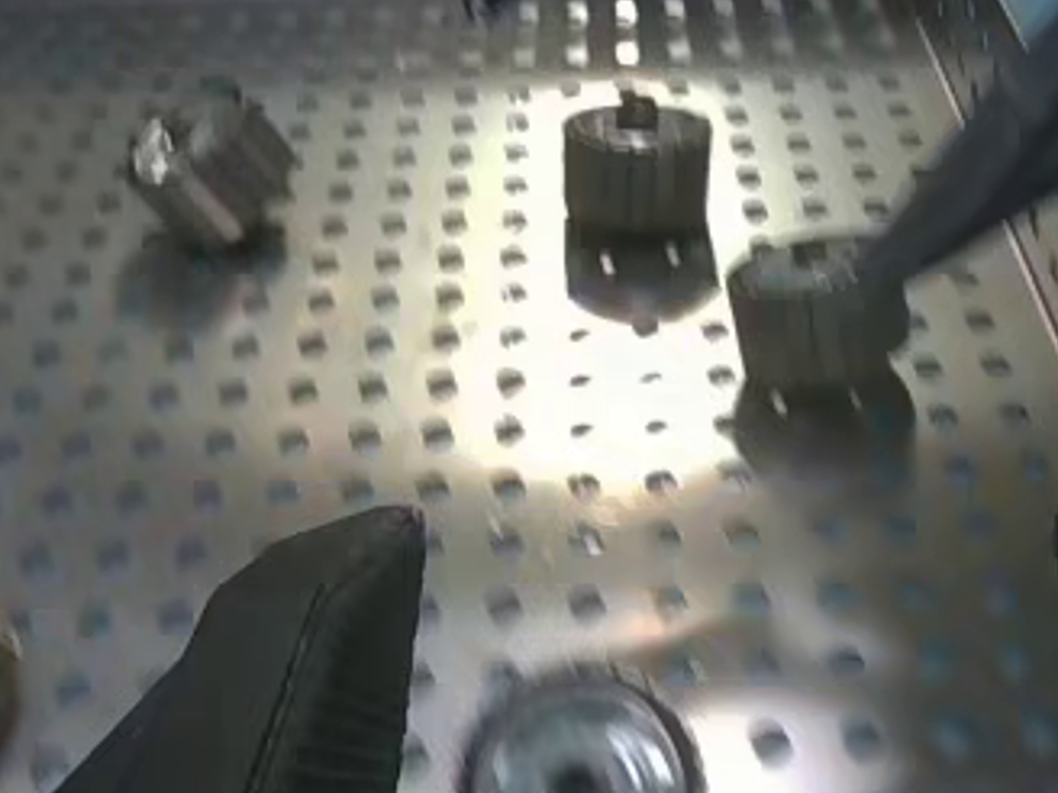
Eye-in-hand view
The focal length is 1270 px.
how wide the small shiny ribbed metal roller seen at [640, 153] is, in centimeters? 3.3cm
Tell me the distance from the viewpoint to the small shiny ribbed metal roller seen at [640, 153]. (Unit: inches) 11.2in
